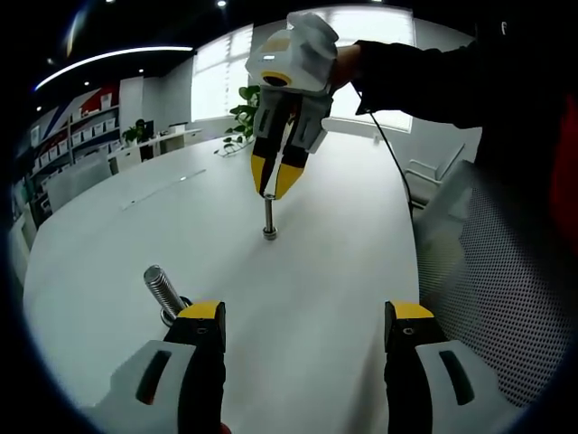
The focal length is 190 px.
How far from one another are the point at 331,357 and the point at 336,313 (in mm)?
47

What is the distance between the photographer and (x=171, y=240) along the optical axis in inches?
9.46

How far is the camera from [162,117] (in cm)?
367.9

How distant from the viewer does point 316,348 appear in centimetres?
13.4

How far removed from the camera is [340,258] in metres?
0.23

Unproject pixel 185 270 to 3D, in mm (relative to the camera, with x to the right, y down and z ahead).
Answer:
(-139, 61, 195)

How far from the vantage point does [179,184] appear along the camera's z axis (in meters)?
0.43

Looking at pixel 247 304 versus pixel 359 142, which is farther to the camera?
pixel 359 142

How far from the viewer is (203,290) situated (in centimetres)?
17.6

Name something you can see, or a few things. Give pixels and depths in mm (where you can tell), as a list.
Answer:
- small bolt (269, 221): 248 mm
- mesh chair (506, 272)
- large bolt (161, 289): 106 mm

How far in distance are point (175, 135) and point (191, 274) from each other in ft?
11.38

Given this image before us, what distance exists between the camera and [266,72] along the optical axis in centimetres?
12.2

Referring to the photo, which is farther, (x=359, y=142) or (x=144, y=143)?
(x=144, y=143)

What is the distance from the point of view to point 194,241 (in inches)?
9.59

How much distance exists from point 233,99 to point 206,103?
792mm

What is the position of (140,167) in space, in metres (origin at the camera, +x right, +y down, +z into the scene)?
(-0.755, -0.249, 0.641)

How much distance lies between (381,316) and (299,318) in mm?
82

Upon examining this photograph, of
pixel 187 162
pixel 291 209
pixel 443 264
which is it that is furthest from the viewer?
pixel 187 162
